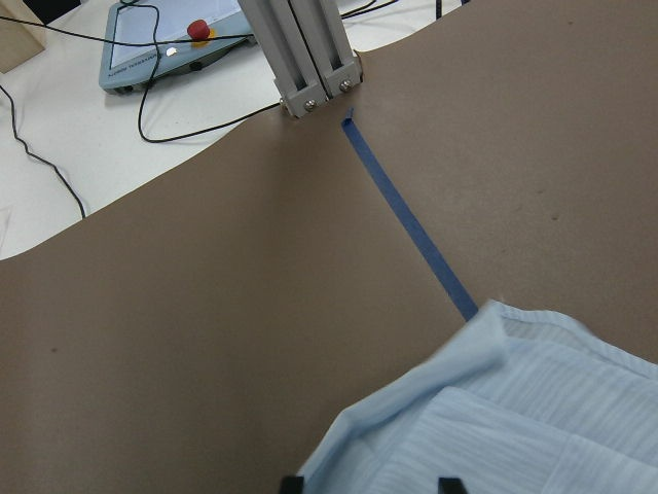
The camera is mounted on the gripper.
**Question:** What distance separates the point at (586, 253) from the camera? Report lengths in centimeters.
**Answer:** That's 27.3 cm.

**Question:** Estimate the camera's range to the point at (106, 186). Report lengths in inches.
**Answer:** Close to 24.0 in.

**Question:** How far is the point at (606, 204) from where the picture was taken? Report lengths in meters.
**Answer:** It's roughly 0.283 m from the lens.

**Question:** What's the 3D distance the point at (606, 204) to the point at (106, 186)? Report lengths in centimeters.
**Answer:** roughly 55.8 cm

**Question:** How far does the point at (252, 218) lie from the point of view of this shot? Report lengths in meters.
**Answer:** 0.362 m, roughly.

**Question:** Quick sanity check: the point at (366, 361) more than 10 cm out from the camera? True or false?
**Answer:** True.

